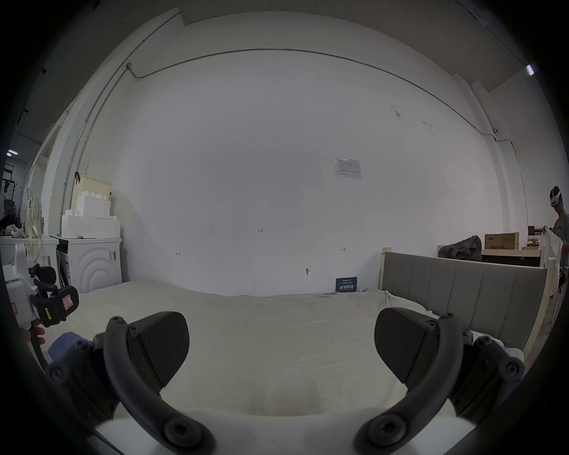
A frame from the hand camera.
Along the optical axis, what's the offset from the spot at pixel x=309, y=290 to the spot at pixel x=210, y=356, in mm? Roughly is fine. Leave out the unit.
-735
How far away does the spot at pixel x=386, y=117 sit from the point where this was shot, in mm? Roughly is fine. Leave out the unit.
1275
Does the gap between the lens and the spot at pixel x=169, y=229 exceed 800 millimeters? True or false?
True
